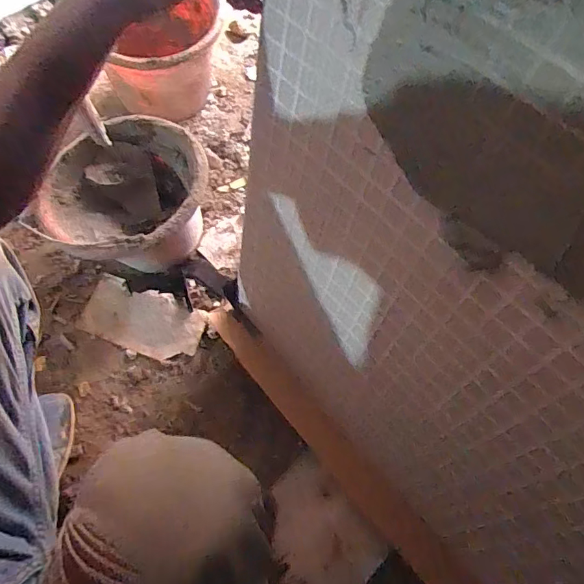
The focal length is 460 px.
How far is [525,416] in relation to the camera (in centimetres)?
37.6

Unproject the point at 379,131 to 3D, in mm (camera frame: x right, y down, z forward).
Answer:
(66, -121, 350)

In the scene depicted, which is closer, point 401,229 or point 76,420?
point 401,229

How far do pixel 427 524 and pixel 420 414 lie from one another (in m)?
0.182

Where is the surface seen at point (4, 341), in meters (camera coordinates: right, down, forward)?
(-0.295, 0.051, 0.475)

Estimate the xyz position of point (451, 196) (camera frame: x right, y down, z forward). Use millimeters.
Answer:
(114, -68, 329)

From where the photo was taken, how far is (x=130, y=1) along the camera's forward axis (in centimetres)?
35.1

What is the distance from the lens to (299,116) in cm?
40.7

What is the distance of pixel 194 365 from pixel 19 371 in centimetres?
28.8

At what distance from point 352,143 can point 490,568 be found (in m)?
0.497

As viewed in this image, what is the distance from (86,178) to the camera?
2.511 ft

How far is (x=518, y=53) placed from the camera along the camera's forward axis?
249 millimetres

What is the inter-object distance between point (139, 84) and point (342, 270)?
0.613 m

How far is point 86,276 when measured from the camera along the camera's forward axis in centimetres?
83.1

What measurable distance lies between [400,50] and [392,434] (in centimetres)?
42.0

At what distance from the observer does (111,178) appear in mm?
774

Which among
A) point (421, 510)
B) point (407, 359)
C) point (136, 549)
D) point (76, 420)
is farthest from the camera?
point (76, 420)

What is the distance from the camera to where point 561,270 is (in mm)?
287

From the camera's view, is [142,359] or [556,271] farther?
[142,359]

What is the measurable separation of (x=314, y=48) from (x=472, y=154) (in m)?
0.149

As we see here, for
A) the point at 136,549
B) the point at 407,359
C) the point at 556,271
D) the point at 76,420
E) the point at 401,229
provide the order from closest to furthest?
1. the point at 136,549
2. the point at 556,271
3. the point at 401,229
4. the point at 407,359
5. the point at 76,420

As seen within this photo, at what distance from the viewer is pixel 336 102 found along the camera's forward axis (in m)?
0.363

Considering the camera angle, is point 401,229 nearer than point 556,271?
No
